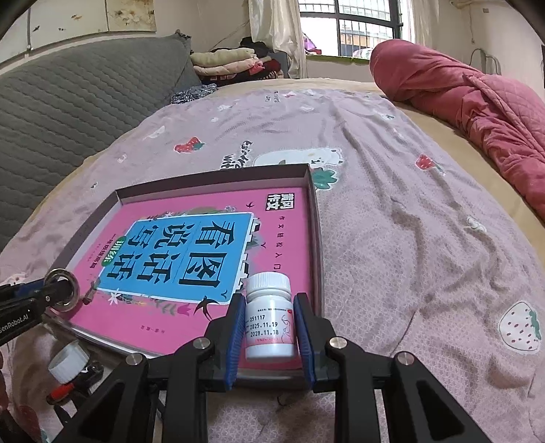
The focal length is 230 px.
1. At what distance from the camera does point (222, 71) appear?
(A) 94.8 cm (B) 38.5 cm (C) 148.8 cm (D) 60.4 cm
C
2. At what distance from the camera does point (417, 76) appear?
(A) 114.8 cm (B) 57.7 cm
B
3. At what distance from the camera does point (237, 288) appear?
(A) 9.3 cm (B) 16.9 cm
B
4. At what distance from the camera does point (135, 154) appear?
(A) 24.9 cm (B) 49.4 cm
B
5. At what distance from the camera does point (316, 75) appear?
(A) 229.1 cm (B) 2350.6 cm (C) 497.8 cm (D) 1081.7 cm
A
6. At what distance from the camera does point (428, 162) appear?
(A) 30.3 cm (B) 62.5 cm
A
